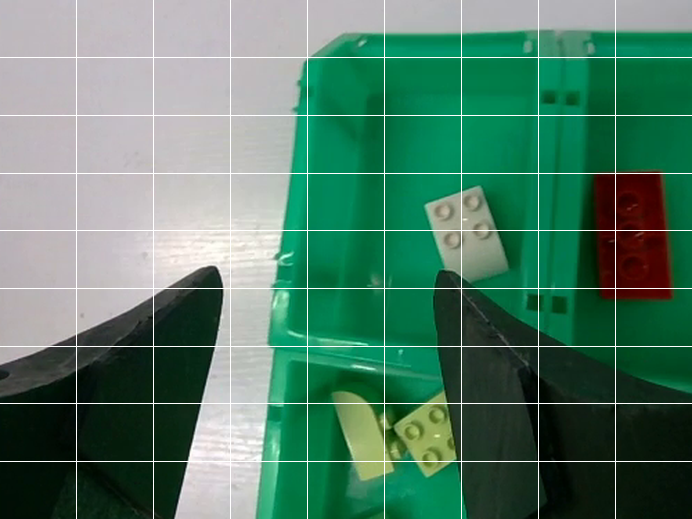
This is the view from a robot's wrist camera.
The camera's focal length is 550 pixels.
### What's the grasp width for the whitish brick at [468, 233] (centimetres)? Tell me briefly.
Roughly 3.1 cm.

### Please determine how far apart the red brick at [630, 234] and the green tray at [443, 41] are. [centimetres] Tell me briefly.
approx 13.8 cm

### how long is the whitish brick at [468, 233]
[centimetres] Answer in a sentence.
I'd put the whitish brick at [468, 233] at 4.7 cm.

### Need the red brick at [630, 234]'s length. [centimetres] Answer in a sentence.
My estimate is 6.3 cm.

